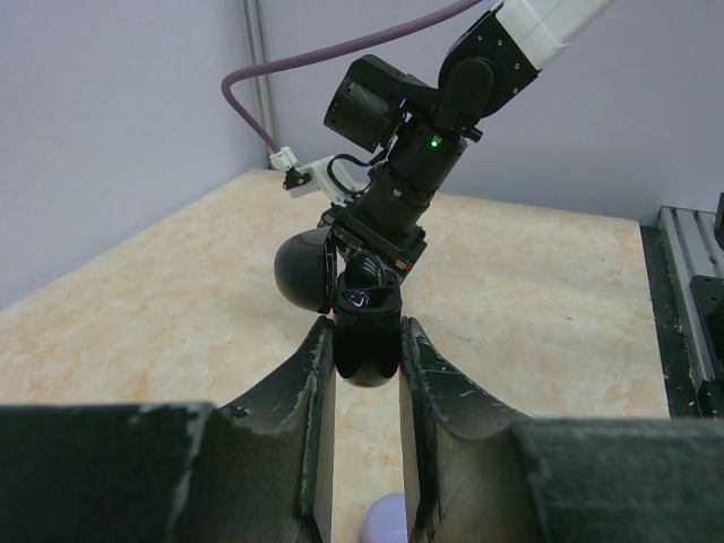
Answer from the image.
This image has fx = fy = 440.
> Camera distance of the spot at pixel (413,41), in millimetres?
Seen from the camera, the spot at pixel (413,41) lies at a depth of 716 millimetres.
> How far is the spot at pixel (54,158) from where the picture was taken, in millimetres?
The z-distance from the camera to the spot at pixel (54,158) is 553 millimetres.
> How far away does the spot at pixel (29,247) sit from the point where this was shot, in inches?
Looking through the camera, the spot at pixel (29,247) is about 21.6 inches away.
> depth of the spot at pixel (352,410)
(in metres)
The spot at pixel (352,410) has a depth from the camera of 0.385 metres.
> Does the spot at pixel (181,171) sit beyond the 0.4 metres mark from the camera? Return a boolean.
True
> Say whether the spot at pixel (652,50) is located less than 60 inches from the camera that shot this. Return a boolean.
True
